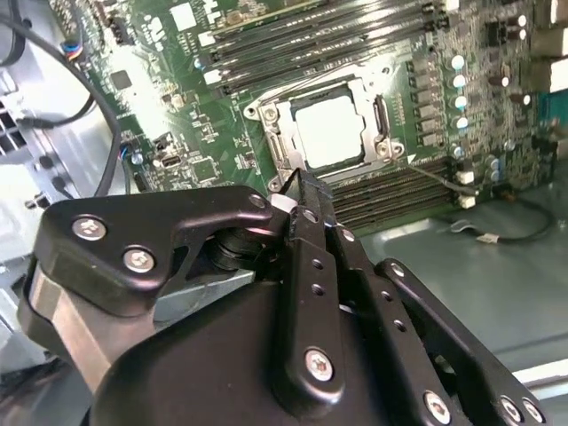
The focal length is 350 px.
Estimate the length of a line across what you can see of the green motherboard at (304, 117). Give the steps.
Actual size ~ 29.9 cm
Edge pixels: (119, 117), (538, 117)
Size in the image = 538 - 119 = 419 px
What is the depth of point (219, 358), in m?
0.065
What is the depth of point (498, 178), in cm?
27.3
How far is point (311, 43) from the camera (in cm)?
22.5
